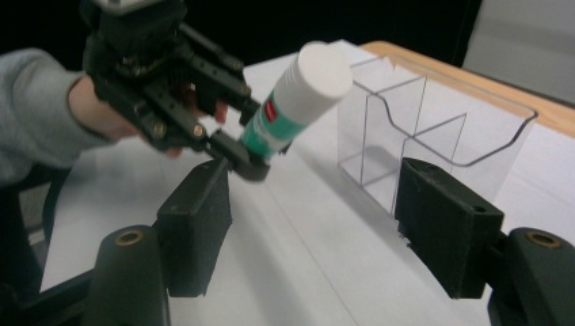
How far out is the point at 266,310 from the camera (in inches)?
7.85

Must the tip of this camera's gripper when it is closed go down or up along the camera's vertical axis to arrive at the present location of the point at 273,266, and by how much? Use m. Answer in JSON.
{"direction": "down", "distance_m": 0.073}

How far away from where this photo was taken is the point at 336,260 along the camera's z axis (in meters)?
0.223

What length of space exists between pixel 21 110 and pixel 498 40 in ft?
6.173

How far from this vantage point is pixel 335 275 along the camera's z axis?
0.214 metres

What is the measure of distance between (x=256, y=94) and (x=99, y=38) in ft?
0.951

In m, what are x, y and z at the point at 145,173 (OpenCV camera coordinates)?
(-0.157, 0.012, 0.328)

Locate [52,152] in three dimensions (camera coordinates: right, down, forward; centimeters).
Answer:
(-20.0, -0.8, 24.9)

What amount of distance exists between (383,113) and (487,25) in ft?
5.738

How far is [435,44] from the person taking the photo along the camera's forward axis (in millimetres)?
1283

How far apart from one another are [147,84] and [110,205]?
17.0 centimetres

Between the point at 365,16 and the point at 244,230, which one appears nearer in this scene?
the point at 244,230

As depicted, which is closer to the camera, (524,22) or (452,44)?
(452,44)

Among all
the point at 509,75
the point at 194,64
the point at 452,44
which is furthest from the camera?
the point at 509,75

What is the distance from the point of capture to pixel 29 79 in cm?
22.5

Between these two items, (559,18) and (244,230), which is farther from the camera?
(559,18)

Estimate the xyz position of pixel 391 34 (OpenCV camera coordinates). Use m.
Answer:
(0.445, -0.546, 1.253)

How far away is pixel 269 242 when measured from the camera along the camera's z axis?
24.1cm

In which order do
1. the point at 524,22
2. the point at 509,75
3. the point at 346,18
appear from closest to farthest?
the point at 346,18 → the point at 524,22 → the point at 509,75

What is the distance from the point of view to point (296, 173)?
30.3cm

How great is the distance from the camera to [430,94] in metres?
0.234

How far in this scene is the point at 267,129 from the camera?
172mm

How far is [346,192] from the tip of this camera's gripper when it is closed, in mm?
172

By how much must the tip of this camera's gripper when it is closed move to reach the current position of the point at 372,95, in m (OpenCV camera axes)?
(0.050, -0.053, 0.092)

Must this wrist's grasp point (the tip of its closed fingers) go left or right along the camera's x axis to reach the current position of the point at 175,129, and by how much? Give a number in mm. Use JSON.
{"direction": "left", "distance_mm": 76}

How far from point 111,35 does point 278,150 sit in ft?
0.369

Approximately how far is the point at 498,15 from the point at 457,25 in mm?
442
